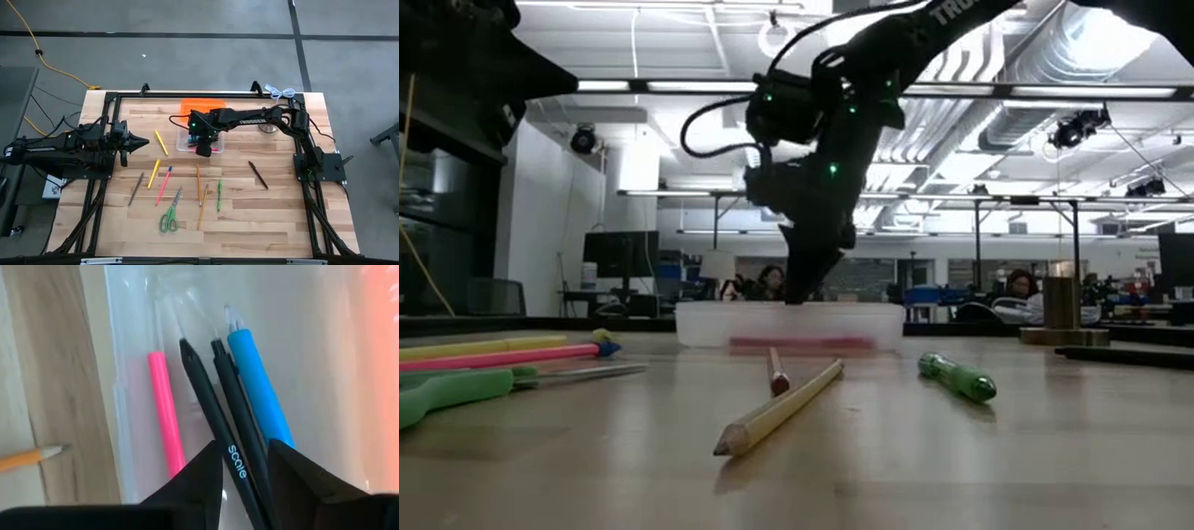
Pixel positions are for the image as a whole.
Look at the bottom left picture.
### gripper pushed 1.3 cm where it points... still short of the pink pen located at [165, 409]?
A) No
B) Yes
B) Yes

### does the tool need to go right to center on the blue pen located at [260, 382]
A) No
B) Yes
B) Yes

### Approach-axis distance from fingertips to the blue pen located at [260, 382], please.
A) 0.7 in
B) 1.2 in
B) 1.2 in

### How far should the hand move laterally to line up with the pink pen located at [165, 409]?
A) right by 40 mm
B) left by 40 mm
B) left by 40 mm

